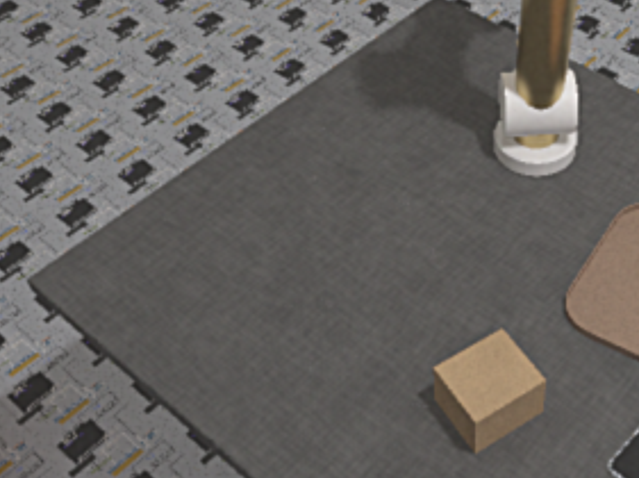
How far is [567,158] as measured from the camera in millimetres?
1469

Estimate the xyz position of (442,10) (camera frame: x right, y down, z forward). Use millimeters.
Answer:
(223, -419, 1780)

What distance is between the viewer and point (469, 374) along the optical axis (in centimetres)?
118.5

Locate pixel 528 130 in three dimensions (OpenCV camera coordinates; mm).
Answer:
(308, -158, 1429)

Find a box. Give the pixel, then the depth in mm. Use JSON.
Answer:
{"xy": [490, 390], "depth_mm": 1168}

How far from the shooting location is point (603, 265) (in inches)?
53.20

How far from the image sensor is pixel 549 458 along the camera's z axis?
3.869 ft

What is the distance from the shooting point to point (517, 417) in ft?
3.911

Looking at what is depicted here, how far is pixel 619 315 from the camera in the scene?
1294 millimetres

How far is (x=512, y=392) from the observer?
1162 mm

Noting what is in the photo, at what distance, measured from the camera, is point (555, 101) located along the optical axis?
1.395 meters
